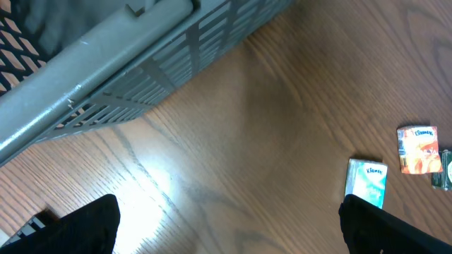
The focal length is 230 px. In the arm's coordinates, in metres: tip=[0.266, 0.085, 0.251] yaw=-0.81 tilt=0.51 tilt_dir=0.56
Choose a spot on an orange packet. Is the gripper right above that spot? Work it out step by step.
Orange packet: pixel (418, 137)
Where the gripper would land: (208, 156)
Error right in the picture ≈ 0.326 m
Error up in the picture ≈ 0.033 m
Picture right, in the arm's axes = (cos(yaw), sin(yaw)) = (cos(-0.81), sin(-0.81)) = (0.689, -0.724)
Picture up, in the arm's axes = (-sin(yaw), cos(yaw)) = (0.724, 0.689)
Move = error right × picture right + error up × picture up = 0.326 × (0.689, -0.724) + 0.033 × (0.724, 0.689) = (0.249, -0.213) m
New position = tip + move = (0.266, 0.085) + (0.249, -0.213) = (0.515, -0.128) m
Distance to move = √(0.249² + (-0.213)²) = 0.328 m
Lined up (within 0.02 m)? 0.328 ≥ 0.02, so no
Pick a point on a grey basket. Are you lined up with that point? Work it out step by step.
Grey basket: pixel (94, 88)
Where the gripper would land: (208, 156)
Error right in the picture ≈ -0.066 m
Error up in the picture ≈ 0.055 m
Picture right, in the arm's axes = (cos(yaw), sin(yaw)) = (cos(-0.81), sin(-0.81)) = (0.689, -0.724)
Picture up, in the arm's axes = (-sin(yaw), cos(yaw)) = (0.724, 0.689)
Move = error right × picture right + error up × picture up = -0.066 × (0.689, -0.724) + 0.055 × (0.724, 0.689) = (-0.006, 0.086) m
New position = tip + move = (0.266, 0.085) + (-0.006, 0.086) = (0.260, 0.171) m
Distance to move = √((-0.006)² + 0.086²) = 0.086 m
Lined up (within 0.02 m)? 0.086 ≥ 0.02, so no
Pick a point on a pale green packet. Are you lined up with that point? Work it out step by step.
Pale green packet: pixel (366, 172)
Where the gripper would land: (208, 156)
Error right in the picture ≈ 0.237 m
Error up in the picture ≈ -0.021 m
Picture right, in the arm's axes = (cos(yaw), sin(yaw)) = (cos(-0.81), sin(-0.81)) = (0.689, -0.724)
Picture up, in the arm's axes = (-sin(yaw), cos(yaw)) = (0.724, 0.689)
Move = error right × picture right + error up × picture up = 0.237 × (0.689, -0.724) + (-0.021) × (0.724, 0.689) = (0.148, -0.186) m
New position = tip + move = (0.266, 0.085) + (0.148, -0.186) = (0.414, -0.101) m
Distance to move = √(0.148² + (-0.186)²) = 0.238 m
Lined up (within 0.02 m)? 0.238 ≥ 0.02, so no
